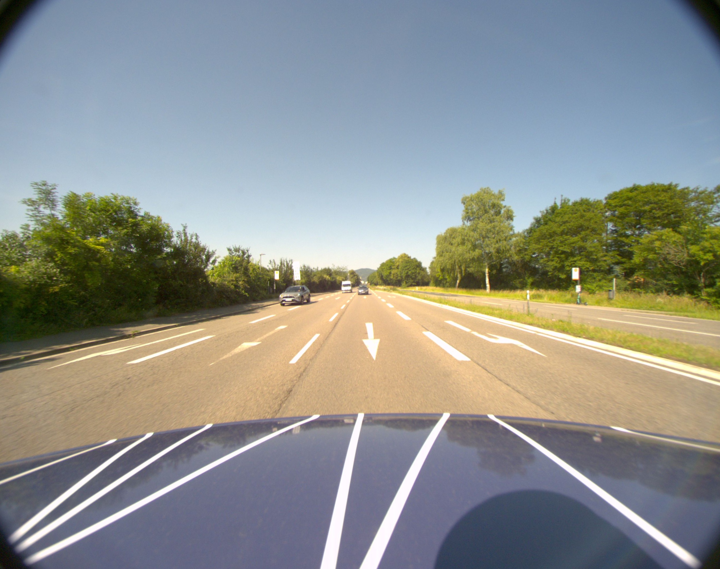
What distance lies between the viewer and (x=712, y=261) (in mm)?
20897

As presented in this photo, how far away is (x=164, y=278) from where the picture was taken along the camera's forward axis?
1473 cm

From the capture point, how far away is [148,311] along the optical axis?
1302 cm

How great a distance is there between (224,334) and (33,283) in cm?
603

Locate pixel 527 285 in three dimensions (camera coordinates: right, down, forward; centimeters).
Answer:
(2872, -25, 4368)

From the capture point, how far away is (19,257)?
30.1ft

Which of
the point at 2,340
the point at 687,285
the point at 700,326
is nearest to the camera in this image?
the point at 2,340

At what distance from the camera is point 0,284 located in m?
7.49

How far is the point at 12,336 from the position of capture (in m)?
7.70

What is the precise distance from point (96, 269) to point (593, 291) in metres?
44.1

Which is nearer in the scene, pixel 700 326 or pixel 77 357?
pixel 77 357

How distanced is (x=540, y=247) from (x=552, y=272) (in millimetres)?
10624

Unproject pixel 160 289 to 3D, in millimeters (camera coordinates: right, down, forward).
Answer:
(-11767, 137, 14776)

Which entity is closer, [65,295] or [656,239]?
[65,295]

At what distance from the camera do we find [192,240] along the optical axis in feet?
53.9

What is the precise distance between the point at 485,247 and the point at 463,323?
34168 millimetres

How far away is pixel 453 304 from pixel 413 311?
3.77 m

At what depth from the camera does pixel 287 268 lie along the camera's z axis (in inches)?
1459

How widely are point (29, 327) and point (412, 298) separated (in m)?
25.0

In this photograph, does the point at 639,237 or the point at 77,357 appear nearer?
the point at 77,357

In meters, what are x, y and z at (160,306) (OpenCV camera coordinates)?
(-11.81, 1.14, 14.88)

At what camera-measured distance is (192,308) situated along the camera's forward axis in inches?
643

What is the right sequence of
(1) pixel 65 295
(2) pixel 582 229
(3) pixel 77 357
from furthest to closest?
1. (2) pixel 582 229
2. (1) pixel 65 295
3. (3) pixel 77 357
